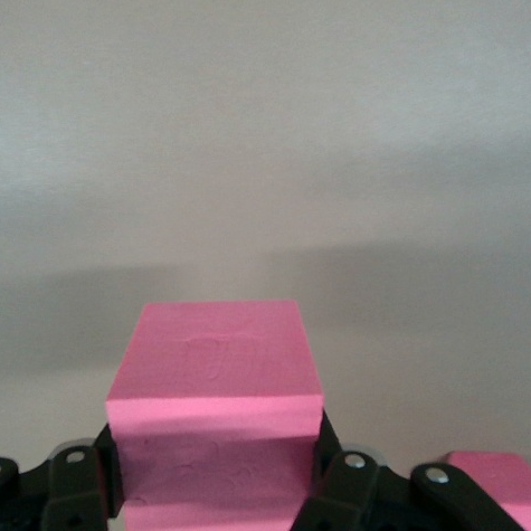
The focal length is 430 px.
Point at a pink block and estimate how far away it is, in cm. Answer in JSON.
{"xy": [216, 401], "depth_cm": 11.7}
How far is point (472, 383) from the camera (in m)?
0.356
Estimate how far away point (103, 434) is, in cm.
12.8
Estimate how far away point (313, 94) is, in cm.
29.3
